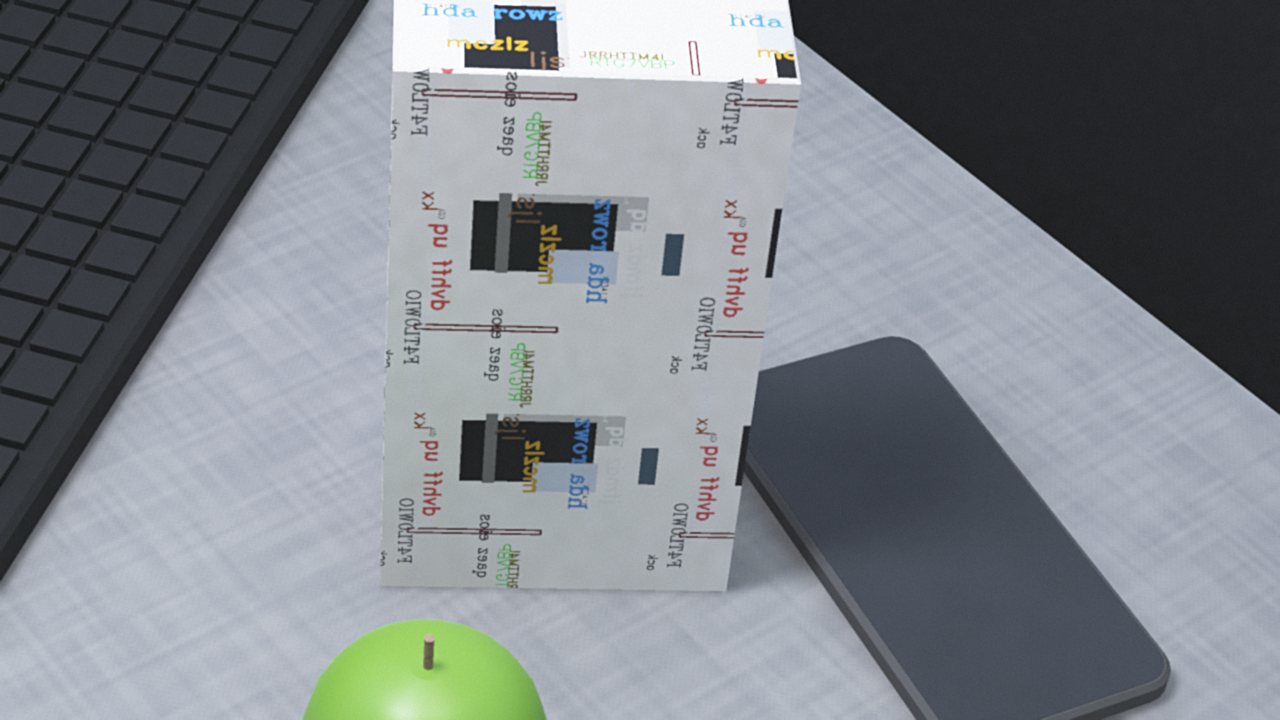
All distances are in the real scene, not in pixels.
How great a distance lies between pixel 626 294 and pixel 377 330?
16.4 cm

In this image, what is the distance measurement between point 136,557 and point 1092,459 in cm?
28.0

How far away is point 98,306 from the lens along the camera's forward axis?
2.694ft

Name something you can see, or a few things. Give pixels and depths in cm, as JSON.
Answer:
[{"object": "phone", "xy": [940, 544], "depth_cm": 78.9}]

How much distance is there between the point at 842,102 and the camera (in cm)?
95.1

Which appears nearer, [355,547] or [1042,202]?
[355,547]

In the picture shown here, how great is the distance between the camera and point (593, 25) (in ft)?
2.200

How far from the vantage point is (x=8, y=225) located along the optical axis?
33.25 inches

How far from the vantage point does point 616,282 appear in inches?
27.57

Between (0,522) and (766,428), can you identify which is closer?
(0,522)

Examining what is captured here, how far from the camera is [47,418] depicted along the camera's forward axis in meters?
0.789

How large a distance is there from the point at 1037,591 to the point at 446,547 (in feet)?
0.538

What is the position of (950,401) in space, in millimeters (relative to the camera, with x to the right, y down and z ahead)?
(92, 12, 833)

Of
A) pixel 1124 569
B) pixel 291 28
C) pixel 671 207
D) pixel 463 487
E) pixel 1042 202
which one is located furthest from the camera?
pixel 1042 202

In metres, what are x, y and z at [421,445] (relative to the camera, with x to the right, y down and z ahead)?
(-0.057, 0.022, 0.735)

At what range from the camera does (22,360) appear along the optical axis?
2.630 feet

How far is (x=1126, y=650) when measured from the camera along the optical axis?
765mm

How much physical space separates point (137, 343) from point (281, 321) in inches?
1.88
